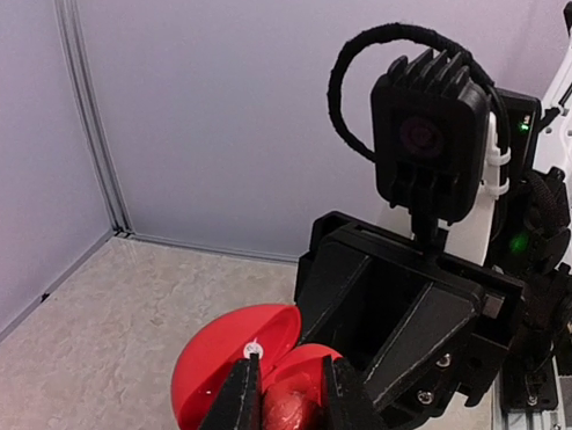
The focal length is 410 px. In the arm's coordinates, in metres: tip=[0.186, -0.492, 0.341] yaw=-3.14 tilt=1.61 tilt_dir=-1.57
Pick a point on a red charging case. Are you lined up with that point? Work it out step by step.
Red charging case: pixel (266, 329)
Going straight down, the gripper lands at: (289, 373)
Error right in the picture ≈ -0.005 m
Error up in the picture ≈ 0.010 m
Picture right, in the arm's axes = (cos(yaw), sin(yaw)) = (cos(-3.14), sin(-3.14)) = (-1.000, -0.002)
Picture up, in the arm's axes = (-sin(yaw), cos(yaw)) = (0.002, -1.000)
Move = error right × picture right + error up × picture up = -0.005 × (-1.000, -0.002) + 0.010 × (0.002, -1.000) = (0.005, -0.010) m
Goal = tip + move = (0.186, -0.492) + (0.005, -0.010) = (0.191, -0.502) m
Distance to move = √(0.005² + (-0.010)²) = 0.011 m
Lined up (within 0.02 m)? 0.011 < 0.02, so yes
